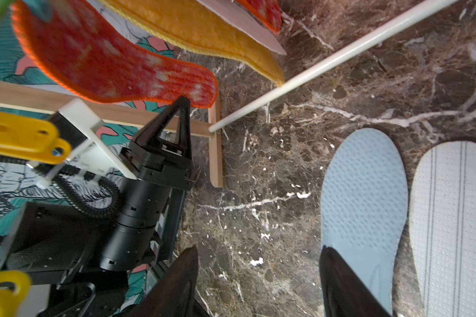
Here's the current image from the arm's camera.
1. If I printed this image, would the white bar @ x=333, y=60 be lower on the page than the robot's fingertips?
No.
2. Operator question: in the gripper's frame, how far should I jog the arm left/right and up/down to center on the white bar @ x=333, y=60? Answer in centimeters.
It's 9 cm to the right and 6 cm up.
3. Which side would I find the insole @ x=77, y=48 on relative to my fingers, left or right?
Left.
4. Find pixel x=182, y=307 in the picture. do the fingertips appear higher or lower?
In the picture, the fingertips appear higher than pixel x=182, y=307.
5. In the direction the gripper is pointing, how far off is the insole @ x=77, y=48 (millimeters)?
103 mm.
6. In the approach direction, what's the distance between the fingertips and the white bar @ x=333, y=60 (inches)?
7 in along the approach axis.
